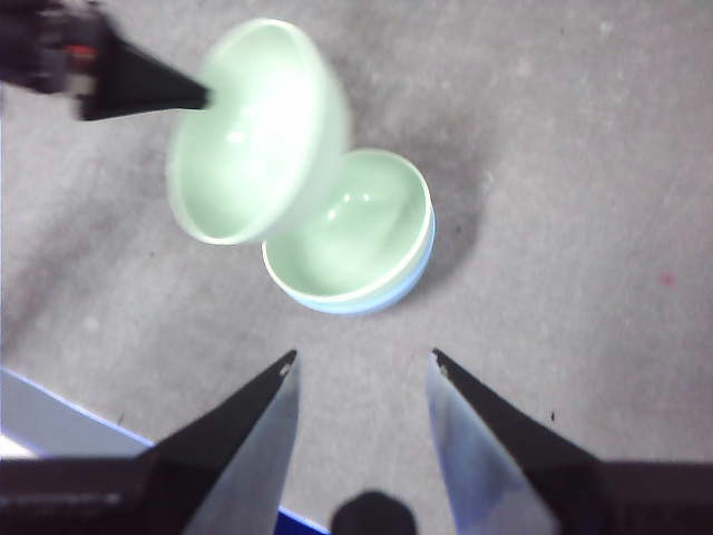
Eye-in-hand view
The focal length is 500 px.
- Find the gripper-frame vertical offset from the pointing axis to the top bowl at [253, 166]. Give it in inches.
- Move 0.4 inches up.
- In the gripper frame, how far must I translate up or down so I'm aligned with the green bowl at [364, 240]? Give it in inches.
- It's 2.6 inches down in the gripper's frame.
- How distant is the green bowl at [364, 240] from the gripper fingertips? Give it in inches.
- It measures 12.3 inches.
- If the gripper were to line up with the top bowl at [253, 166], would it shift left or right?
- Left, I think.
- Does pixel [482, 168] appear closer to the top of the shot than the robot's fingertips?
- Yes.
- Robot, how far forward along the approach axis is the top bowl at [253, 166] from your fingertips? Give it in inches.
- Something like 9.3 inches.
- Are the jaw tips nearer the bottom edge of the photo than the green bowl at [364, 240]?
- Yes.
